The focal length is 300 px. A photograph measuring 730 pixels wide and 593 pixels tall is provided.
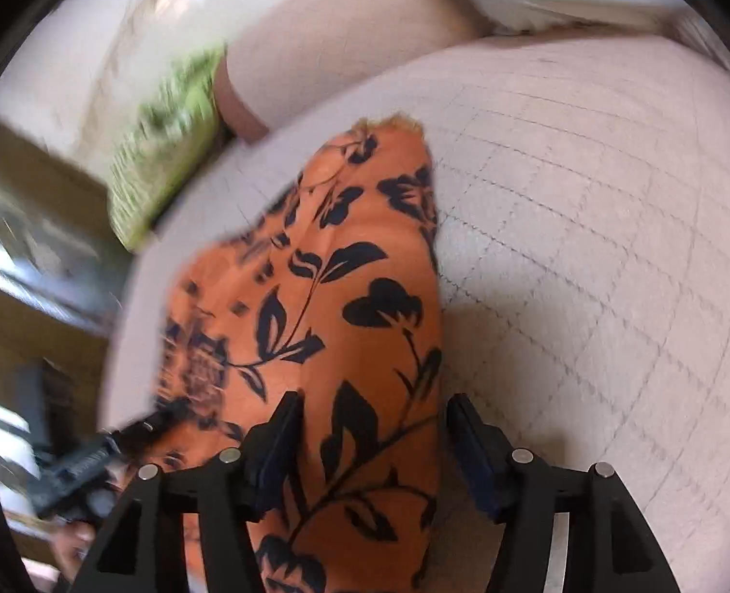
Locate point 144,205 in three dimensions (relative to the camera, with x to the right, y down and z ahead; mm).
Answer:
(-503, -217, 520)

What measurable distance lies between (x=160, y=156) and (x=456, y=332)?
1.932 ft

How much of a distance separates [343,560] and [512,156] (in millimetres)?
221

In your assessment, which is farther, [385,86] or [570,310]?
[385,86]

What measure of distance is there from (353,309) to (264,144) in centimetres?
45.4

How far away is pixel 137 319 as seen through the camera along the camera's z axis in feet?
1.669

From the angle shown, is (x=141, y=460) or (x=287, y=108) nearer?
(x=141, y=460)

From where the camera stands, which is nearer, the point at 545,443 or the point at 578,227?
the point at 545,443

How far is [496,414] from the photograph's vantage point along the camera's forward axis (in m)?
0.110

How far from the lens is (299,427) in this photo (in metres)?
0.096

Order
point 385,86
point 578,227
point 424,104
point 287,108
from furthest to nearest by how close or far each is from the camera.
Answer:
1. point 287,108
2. point 385,86
3. point 424,104
4. point 578,227

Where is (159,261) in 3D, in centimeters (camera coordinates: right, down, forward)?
(-44.9, -8.4, 53.5)

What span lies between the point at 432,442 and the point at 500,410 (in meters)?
0.037

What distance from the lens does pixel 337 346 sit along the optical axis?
10.4cm

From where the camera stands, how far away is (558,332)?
108 mm

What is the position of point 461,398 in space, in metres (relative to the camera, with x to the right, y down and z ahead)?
(0.034, 0.036, 0.096)

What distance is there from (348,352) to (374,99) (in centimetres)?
31.6

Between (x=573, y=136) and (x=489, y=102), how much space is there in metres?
0.084

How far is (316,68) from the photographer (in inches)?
13.94

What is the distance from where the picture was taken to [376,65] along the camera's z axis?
33.6 cm

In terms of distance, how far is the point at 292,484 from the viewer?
0.087 m

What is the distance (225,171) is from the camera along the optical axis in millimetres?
496

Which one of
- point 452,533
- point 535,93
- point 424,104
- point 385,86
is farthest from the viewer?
point 385,86
